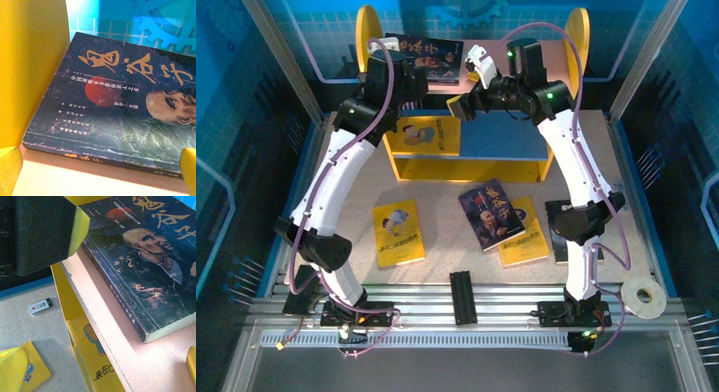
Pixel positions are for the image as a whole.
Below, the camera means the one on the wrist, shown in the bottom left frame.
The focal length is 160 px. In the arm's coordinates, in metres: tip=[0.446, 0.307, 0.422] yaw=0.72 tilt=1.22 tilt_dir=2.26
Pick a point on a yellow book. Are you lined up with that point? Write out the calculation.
Yellow book: at (96, 362)
Where the gripper would land if lowered straight down: (106, 360)
Offset right in the picture ≈ -0.008 m
Offset up in the picture ≈ 0.093 m
Picture right, in the arm's axes = (cos(yaw), sin(yaw)) = (cos(0.72), sin(0.72)) = (0.752, 0.659)
Picture up, in the arm's axes = (-sin(yaw), cos(yaw)) = (-0.659, 0.752)
Move = offset right * picture right + offset up * picture up = -0.008 * (0.752, 0.659) + 0.093 * (-0.659, 0.752) = (-0.067, 0.065) m
New position = tip + move = (0.446, 0.307) + (-0.067, 0.065) = (0.379, 0.372) m
Length of the move = sqrt((-0.067)^2 + 0.065^2) = 0.093 m
Lined up (within 0.02 m)? 0.093 >= 0.02, so no
